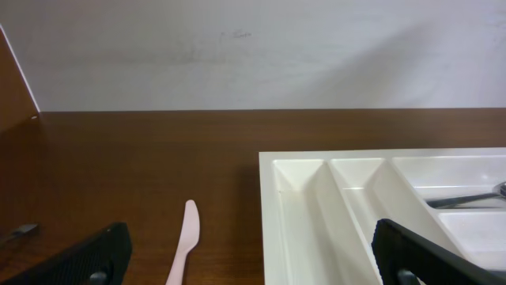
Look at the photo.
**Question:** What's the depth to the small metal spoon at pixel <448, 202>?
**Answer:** 34.3 centimetres

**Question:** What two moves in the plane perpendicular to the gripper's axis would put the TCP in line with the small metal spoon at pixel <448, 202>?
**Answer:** right 26.3 centimetres, then down 15.1 centimetres

